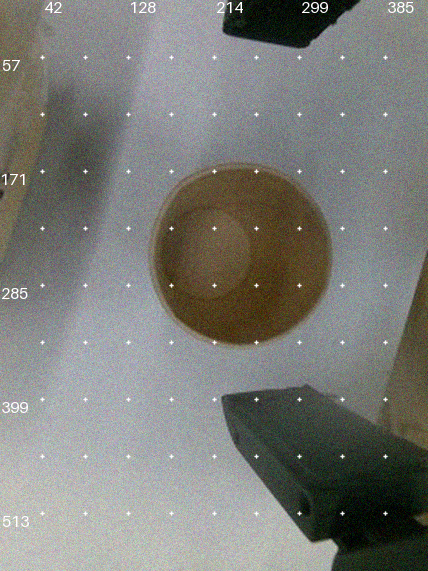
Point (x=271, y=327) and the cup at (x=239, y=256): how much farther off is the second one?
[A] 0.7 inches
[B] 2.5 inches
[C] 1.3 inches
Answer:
B
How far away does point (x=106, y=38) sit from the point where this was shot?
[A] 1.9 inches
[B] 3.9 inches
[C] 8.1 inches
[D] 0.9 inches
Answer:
C
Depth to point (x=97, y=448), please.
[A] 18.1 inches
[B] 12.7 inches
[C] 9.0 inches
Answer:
C
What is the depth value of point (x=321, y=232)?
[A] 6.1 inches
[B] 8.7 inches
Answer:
A
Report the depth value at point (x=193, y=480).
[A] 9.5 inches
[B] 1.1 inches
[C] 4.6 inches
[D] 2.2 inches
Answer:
A
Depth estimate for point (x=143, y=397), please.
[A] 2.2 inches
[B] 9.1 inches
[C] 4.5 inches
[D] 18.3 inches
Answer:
B
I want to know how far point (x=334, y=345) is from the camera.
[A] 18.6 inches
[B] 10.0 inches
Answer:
B
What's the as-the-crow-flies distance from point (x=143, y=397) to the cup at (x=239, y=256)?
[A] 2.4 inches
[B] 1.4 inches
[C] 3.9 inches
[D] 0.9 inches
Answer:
C
